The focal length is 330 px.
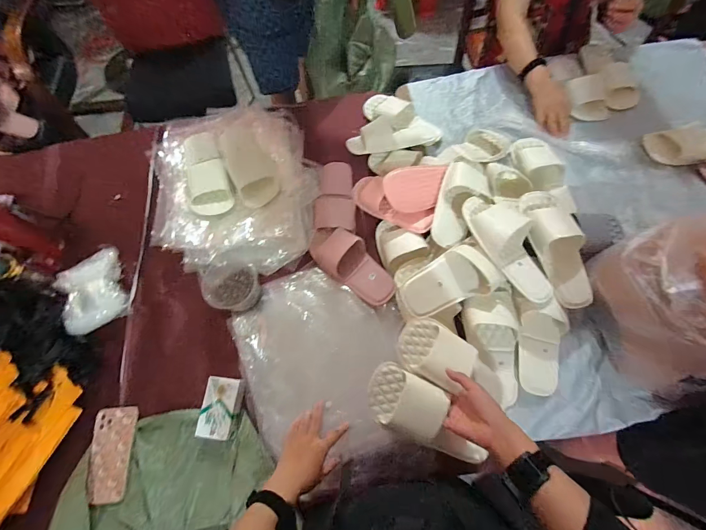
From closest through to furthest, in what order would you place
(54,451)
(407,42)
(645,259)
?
(645,259) → (54,451) → (407,42)

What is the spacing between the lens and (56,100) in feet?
4.352

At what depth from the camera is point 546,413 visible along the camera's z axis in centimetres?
62.4

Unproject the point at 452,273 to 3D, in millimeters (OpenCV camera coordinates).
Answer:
(203, 17, 675)

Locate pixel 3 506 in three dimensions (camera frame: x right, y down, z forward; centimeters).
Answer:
(-61.9, 42.6, 58.5)

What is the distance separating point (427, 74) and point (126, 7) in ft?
4.149

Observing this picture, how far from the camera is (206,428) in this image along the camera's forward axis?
616 millimetres

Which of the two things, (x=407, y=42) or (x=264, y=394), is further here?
(x=407, y=42)

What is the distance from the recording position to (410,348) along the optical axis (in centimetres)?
58.4

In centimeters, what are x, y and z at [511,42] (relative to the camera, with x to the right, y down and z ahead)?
(42.9, -60.5, 89.6)

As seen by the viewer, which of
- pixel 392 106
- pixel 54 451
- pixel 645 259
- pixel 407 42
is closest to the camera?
pixel 645 259

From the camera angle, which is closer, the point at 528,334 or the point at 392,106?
the point at 528,334

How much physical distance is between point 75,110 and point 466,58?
5.426ft

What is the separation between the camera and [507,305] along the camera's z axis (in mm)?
677

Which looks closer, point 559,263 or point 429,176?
point 559,263

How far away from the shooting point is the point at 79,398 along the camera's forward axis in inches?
25.38

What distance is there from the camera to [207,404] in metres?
0.633

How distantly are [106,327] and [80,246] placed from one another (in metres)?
0.270

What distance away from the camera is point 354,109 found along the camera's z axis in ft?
3.014

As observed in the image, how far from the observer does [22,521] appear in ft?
1.934

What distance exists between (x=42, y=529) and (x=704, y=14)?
7.051 ft

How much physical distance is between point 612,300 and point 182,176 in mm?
992

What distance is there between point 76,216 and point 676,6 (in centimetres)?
201.2
